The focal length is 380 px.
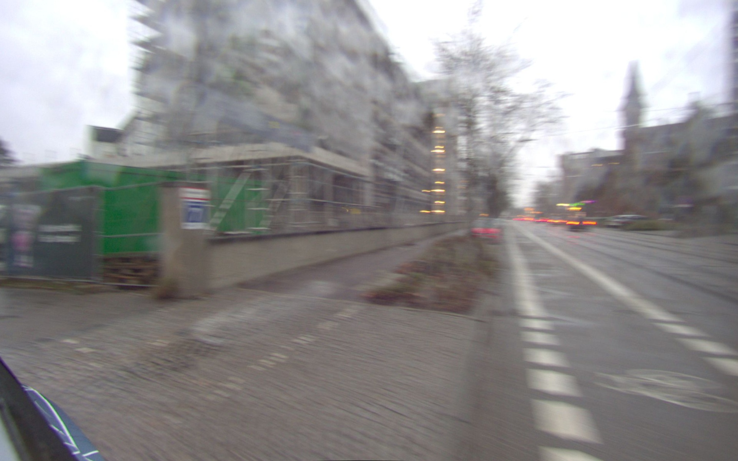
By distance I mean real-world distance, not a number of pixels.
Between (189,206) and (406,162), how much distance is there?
53529 mm

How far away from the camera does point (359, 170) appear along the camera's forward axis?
105ft

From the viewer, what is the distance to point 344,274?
9422 millimetres

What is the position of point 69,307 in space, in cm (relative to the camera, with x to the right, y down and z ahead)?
(-450, 117, 587)

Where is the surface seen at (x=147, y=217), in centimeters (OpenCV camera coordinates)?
(-601, -32, 1065)

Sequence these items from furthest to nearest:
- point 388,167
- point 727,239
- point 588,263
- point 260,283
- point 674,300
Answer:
point 388,167
point 727,239
point 588,263
point 260,283
point 674,300

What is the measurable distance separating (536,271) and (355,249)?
6.27 meters

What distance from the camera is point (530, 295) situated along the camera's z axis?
7.44 meters

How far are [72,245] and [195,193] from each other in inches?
126

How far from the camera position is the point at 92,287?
713 cm

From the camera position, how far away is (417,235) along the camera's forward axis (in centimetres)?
2392

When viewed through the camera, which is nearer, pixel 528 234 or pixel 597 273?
pixel 597 273

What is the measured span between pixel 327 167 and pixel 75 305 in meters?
22.3

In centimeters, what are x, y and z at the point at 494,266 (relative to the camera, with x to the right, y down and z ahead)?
(356, 99, 1037)

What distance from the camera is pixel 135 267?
7.61m

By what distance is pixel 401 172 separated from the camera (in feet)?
177

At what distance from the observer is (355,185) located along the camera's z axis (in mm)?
33503

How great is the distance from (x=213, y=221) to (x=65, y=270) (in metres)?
3.01

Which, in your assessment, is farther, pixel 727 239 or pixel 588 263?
pixel 727 239

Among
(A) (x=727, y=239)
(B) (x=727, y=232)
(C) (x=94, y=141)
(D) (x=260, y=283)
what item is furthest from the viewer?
(C) (x=94, y=141)

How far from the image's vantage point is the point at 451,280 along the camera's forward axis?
8753mm

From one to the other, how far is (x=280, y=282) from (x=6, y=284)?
596 centimetres

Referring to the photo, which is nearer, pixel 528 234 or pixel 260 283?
pixel 260 283
